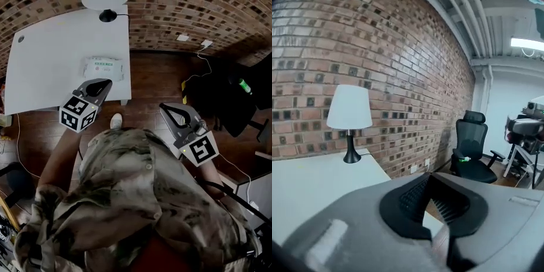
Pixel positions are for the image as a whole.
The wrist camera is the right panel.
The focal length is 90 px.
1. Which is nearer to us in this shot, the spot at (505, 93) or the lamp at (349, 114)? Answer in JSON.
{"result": "lamp at (349, 114)"}
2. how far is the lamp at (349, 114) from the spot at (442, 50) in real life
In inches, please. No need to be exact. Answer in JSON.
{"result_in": 47}
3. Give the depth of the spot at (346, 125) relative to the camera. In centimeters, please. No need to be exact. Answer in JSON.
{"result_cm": 32}
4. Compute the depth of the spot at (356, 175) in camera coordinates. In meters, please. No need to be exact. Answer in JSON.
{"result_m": 0.37}
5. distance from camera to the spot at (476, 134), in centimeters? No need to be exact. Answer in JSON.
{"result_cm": 101}
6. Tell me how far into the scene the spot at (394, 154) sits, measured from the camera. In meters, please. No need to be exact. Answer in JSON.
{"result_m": 0.79}
